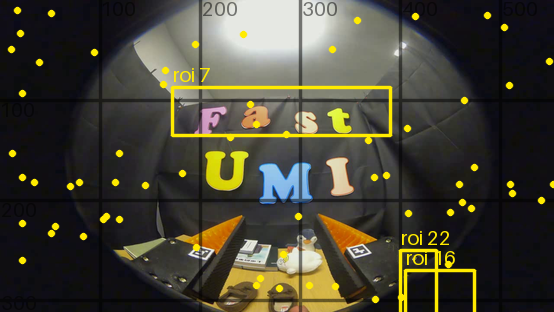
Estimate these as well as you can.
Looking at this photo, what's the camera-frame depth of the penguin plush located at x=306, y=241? 554 millimetres.
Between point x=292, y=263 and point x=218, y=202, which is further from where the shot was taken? Point x=218, y=202.
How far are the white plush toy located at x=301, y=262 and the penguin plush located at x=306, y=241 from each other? 141 millimetres.
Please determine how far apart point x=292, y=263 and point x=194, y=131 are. 1258 millimetres.
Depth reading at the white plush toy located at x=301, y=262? 423 millimetres.
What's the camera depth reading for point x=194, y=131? 1033 millimetres.
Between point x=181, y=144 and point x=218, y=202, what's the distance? 639 millimetres.
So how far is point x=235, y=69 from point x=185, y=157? 2182 millimetres.
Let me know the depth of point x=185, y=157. 958 millimetres.
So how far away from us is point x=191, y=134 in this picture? 1024 millimetres.
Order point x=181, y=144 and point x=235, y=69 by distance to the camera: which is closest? Point x=181, y=144.
